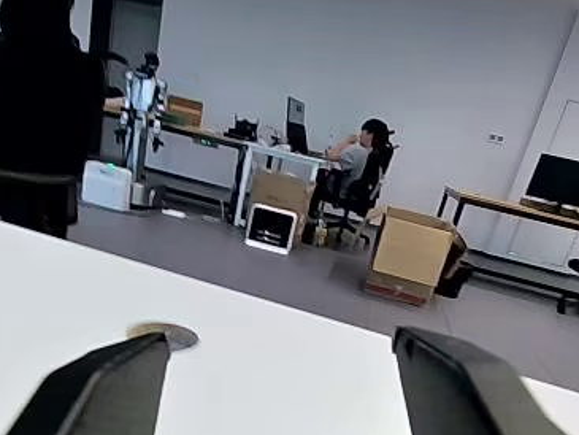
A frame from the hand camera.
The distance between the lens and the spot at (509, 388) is 6.6cm.
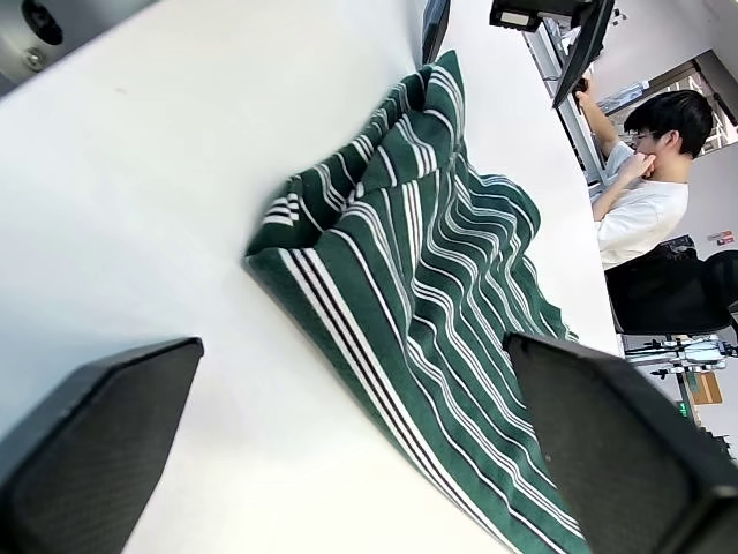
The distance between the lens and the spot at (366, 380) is 14.4cm.
